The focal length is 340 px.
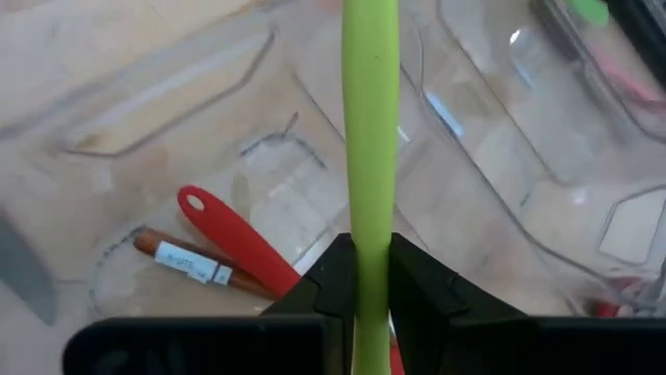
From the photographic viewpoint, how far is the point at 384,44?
0.247ft

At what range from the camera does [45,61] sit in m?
0.170

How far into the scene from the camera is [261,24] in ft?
0.771

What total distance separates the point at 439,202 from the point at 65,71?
0.253m

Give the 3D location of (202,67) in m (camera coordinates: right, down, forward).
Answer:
(-0.084, -0.075, 0.207)

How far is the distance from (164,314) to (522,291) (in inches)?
10.57

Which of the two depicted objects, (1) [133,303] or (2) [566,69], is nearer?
(1) [133,303]

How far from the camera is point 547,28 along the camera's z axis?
422 mm

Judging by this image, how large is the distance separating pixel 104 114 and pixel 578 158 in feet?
1.459

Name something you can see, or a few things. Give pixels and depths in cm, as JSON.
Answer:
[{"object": "red spoon", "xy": [234, 245], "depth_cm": 16.6}, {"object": "brown spoon", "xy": [171, 253], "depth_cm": 16.2}]

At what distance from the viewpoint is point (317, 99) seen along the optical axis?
0.782 ft

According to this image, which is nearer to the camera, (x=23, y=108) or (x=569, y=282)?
(x=23, y=108)

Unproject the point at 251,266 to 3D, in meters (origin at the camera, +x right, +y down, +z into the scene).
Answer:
(-0.043, 0.040, 0.168)

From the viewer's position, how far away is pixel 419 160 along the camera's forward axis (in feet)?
0.870

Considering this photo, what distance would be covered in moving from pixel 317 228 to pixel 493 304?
0.512 ft

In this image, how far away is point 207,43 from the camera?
0.699 feet

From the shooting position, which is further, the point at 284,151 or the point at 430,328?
the point at 284,151

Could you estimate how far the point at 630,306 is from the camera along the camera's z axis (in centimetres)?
28.8
